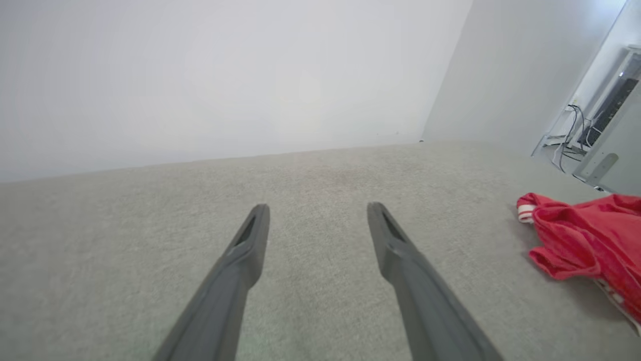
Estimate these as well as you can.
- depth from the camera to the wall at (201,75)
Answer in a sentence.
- It's about 40.7 cm away.
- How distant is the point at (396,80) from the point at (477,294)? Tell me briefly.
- Straight line: 52.1 cm.
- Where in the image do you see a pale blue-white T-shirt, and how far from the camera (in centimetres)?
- This photo doesn't show any pale blue-white T-shirt.
